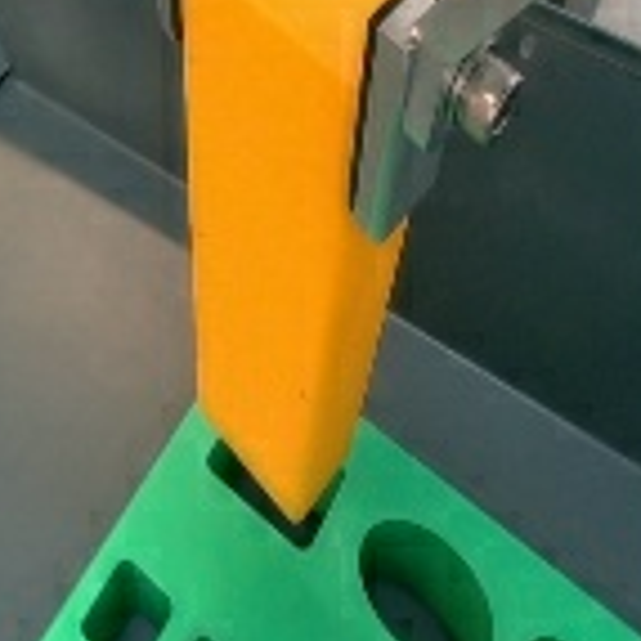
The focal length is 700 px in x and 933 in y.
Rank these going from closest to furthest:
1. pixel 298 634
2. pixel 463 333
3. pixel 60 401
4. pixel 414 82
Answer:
pixel 414 82
pixel 298 634
pixel 60 401
pixel 463 333

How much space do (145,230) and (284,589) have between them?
0.201 metres

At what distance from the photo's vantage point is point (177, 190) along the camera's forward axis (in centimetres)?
43.5

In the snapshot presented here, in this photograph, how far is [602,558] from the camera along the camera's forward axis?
1.187ft

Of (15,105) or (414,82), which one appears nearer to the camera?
(414,82)

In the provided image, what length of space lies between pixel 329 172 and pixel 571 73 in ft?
0.711

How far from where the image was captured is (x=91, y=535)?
1.101ft

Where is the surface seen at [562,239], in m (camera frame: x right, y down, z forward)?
(0.118, -0.030, 0.352)

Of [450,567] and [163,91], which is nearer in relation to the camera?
[450,567]

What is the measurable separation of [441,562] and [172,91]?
0.805ft

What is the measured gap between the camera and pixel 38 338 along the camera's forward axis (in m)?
0.378

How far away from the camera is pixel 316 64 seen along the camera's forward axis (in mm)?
125

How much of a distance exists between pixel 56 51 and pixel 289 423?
1.038 feet

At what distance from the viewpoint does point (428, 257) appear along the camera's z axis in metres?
0.388

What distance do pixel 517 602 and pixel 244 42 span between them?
22.3cm

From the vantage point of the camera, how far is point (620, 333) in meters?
0.360

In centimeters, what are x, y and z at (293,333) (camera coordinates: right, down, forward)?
(-0.7, 0.2, 18.3)

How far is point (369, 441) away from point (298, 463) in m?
0.100

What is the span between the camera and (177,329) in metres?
0.391

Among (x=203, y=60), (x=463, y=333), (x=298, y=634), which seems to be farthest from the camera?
(x=463, y=333)

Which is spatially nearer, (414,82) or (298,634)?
(414,82)

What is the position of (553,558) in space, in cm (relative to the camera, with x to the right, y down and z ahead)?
(11.2, 8.5, 35.9)

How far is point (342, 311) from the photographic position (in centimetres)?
17.2
